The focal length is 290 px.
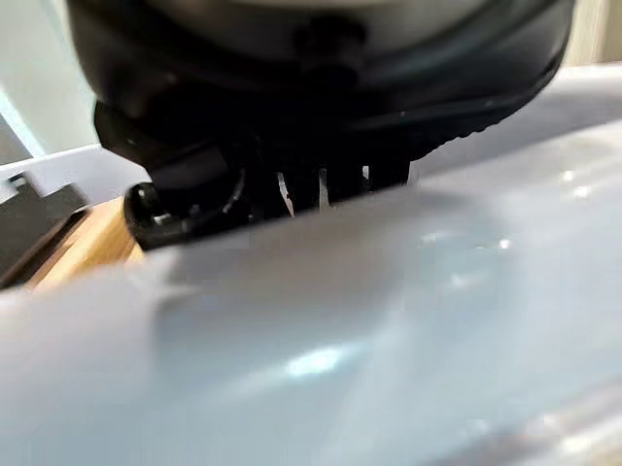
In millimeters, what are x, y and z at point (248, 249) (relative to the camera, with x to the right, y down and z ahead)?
(-15, 2, 71)

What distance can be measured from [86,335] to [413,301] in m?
0.074

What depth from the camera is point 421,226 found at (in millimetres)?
75

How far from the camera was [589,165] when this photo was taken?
11.2 cm

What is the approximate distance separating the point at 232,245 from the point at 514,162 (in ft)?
0.313

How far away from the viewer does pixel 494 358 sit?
0.204ft

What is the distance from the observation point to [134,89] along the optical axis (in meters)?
0.052

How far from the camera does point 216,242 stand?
72mm

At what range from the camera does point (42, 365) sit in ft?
0.201

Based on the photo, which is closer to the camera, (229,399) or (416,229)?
(229,399)

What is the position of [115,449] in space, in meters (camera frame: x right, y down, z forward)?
(-0.034, 0.037, 0.051)

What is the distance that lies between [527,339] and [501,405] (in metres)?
0.015

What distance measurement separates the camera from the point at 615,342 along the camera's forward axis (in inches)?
2.47

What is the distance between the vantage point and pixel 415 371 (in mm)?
60

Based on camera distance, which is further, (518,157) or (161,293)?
(518,157)

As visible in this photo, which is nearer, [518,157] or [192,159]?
[192,159]

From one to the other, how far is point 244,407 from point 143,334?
26mm
